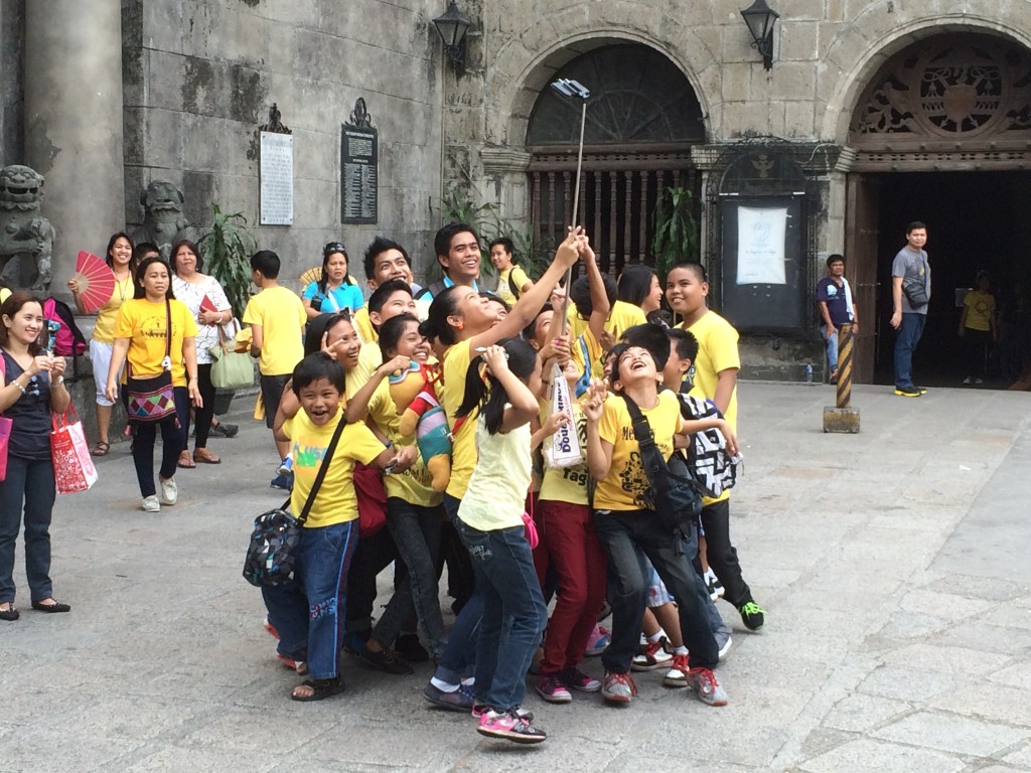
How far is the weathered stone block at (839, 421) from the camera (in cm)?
1171.1
